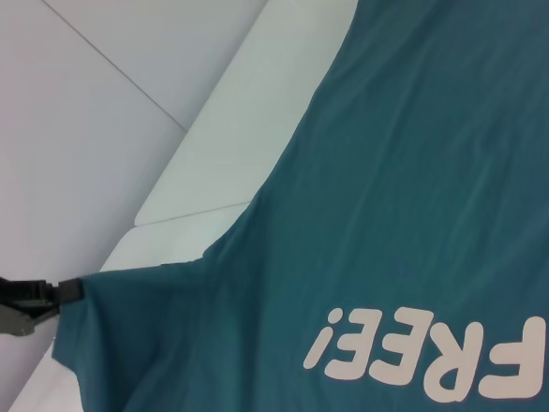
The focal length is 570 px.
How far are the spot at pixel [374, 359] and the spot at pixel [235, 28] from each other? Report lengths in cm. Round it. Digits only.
87

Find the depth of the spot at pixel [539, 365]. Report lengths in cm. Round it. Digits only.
30

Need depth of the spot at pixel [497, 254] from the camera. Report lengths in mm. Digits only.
360

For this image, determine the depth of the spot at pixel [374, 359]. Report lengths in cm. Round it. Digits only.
38

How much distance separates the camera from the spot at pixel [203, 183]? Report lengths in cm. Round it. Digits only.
80

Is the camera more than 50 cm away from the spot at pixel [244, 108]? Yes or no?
yes

